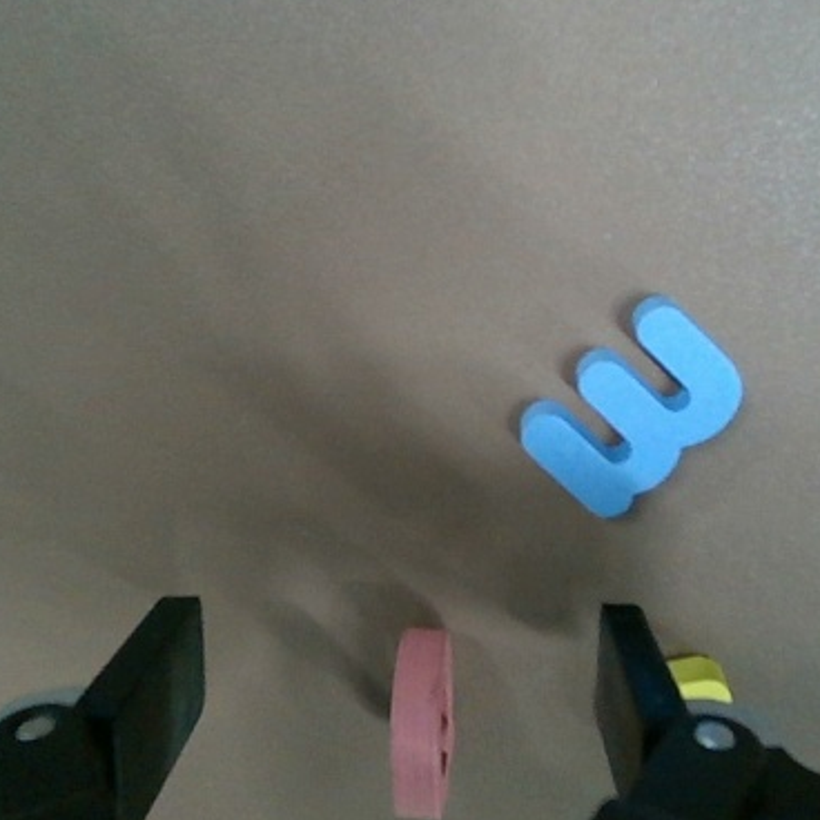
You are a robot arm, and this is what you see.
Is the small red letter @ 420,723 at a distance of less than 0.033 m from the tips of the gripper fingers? Yep.
